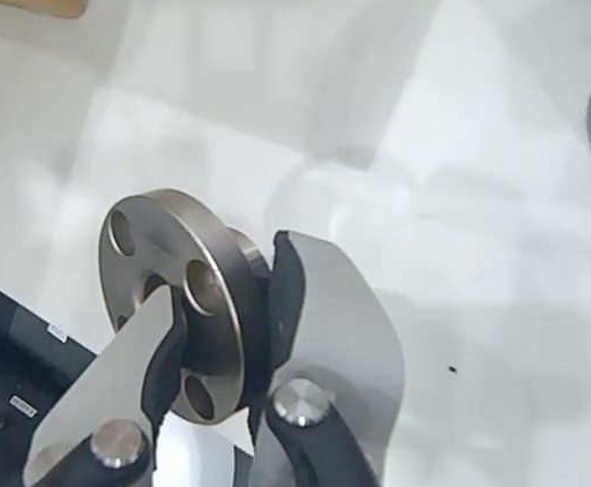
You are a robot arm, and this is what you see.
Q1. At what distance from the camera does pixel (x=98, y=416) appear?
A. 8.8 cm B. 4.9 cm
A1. A

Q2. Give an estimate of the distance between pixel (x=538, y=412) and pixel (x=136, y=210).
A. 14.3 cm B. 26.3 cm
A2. A

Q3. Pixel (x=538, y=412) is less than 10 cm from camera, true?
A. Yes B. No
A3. B

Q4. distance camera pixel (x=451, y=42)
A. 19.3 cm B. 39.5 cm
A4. A

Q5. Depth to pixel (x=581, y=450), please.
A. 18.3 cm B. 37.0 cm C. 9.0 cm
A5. A

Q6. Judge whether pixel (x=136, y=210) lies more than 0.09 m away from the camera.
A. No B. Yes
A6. B

